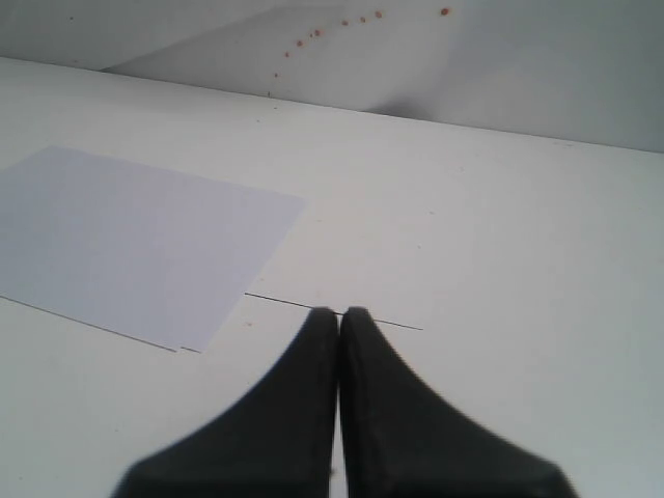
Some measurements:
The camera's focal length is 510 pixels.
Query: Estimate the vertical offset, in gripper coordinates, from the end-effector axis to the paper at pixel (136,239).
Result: 3.5 inches down
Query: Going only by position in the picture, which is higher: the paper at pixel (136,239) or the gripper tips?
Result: the paper at pixel (136,239)
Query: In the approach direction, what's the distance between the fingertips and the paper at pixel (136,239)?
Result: 12.2 inches
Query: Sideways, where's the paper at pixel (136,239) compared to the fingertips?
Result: 6.5 inches to the left
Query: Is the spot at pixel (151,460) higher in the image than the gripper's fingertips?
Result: no
